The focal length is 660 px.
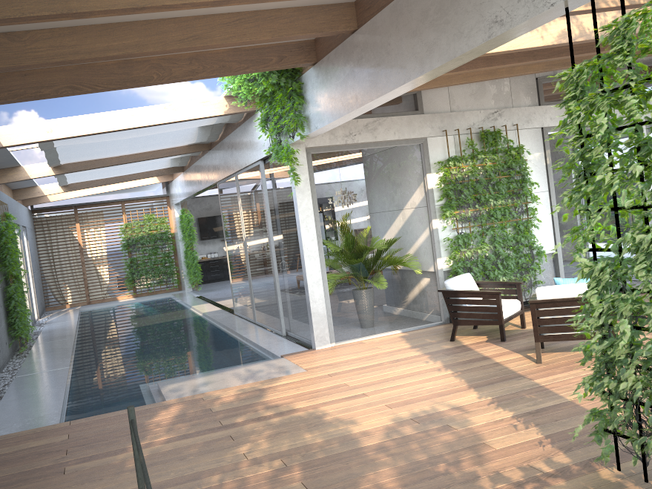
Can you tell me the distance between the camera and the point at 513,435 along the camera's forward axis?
467 centimetres

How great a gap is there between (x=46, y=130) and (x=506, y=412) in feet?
22.6

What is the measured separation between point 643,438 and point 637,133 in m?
1.65

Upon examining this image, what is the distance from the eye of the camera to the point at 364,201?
896 centimetres

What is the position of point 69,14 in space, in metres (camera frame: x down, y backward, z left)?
(-1.49, -4.29, 1.67)

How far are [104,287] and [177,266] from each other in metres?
2.33

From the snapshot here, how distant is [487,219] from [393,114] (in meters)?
2.02

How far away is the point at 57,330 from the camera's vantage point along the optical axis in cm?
1459

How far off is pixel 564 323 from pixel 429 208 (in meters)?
3.24

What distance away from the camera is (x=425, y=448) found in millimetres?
4638

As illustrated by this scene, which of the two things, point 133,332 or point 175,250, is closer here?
point 133,332

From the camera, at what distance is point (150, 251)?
20.9 metres

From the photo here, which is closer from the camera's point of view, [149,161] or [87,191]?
[149,161]

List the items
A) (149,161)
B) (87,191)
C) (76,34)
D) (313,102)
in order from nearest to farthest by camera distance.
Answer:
(76,34) → (313,102) → (149,161) → (87,191)

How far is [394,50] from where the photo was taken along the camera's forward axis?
215 inches

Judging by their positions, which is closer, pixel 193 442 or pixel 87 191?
pixel 193 442

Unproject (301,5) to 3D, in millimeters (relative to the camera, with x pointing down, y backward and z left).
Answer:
(-2164, -5947, 221)

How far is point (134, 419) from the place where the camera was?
10.5ft

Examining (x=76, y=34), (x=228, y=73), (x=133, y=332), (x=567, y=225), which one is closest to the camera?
(x=76, y=34)

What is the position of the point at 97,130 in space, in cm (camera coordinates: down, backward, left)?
(-156, -898, 311)

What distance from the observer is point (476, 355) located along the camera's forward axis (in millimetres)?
7179

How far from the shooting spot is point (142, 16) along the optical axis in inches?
213

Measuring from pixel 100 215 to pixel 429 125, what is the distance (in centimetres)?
1469
